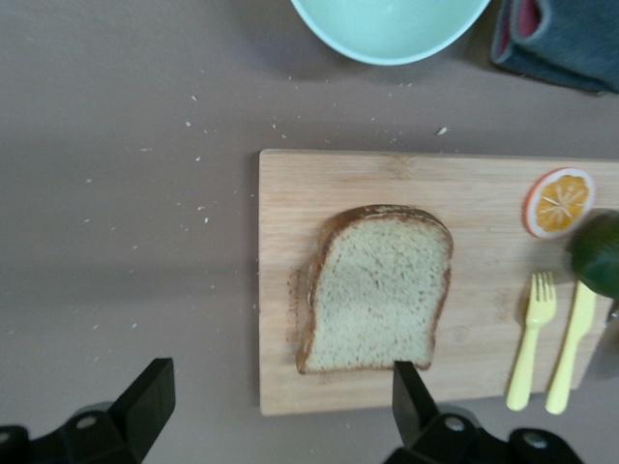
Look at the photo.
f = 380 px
In the wrist camera image, what side-to-side and up-down translation aligns the tool tip with the green bowl seen at (392, 25), in centimeters? Round it. Count left and up as positive. (-6, 17)
If I want the jaws centered on the cutting board seen at (484, 194) vertically in the wrist view, how far up or down do I go, in centimeters? Round it. Positive means up. 7
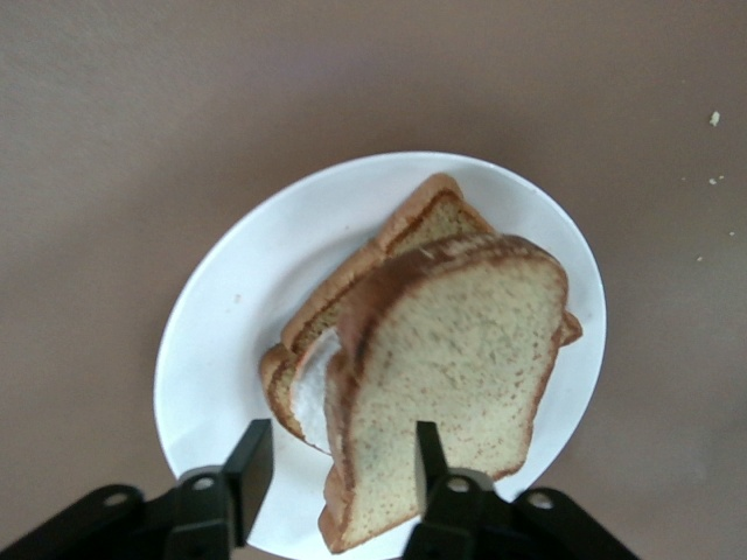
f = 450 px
In the wrist camera image, what side-to-side and up-down translation aligns the tool tip with the white plate seen at (234, 316), in centimeters? Round it. Positive means left and up. (5, 4)
If I want the jaws centered on the darker bread slice seen at (432, 216) vertically in the wrist view, how far up or down do I go, in centimeters? Round it. Count up as positive. 8
